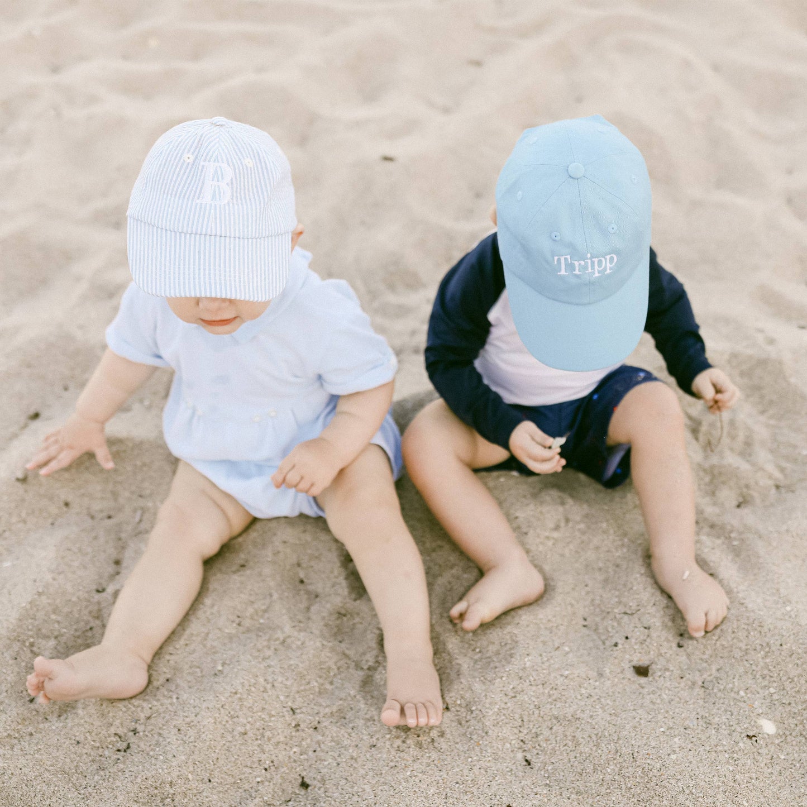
Depth to the striped seersucker baseball cap at (211,213), please. [feet]
Answer:
Its depth is about 3.5 feet.
Please report the distance between the lens and the light blue baseball cap at (576,243). [feet]
Answer:
Approximately 3.6 feet.
Judge whether the point at (543,142) lies more than 5 feet away from the camera. True or false?
Answer:
false
am i right that the point at (480,410) is further from camera than the point at (13,244)
True or false?
Answer:
false
What distance is the light blue romper from the camera at (feet)?
Answer:
It's about 4.1 feet away.
Checking: how far is the baby in striped cap at (246,408) from my camera right now (feet)?
Answer:
The baby in striped cap at (246,408) sits about 4.2 feet away.
From this vantage point, how far off is the point at (197,361) (feet)?
Answer:
I'd say 4.1 feet.
